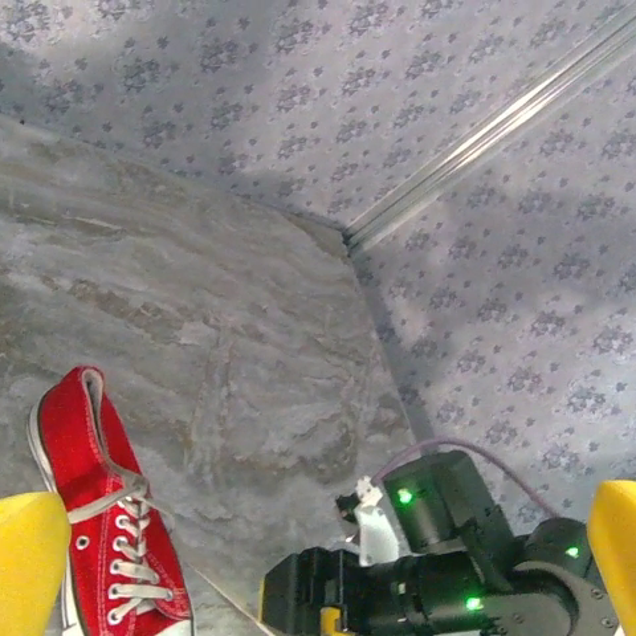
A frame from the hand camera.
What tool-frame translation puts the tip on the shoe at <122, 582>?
Left: 13.9 cm, then down: 25.1 cm, then forward: 17.6 cm
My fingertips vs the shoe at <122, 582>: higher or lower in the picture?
Higher
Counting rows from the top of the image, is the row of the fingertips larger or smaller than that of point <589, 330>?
Larger
